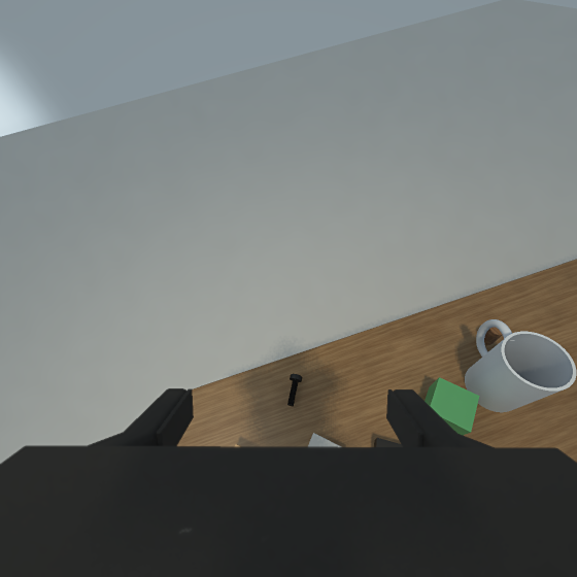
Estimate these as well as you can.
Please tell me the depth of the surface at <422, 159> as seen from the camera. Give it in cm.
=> about 191.2 cm
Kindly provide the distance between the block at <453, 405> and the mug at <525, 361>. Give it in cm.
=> about 11.4 cm
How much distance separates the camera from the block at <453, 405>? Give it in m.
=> about 0.334 m
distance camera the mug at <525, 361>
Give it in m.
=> about 0.348 m
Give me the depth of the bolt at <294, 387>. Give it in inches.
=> about 16.0 in
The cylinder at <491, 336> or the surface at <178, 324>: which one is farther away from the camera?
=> the surface at <178, 324>
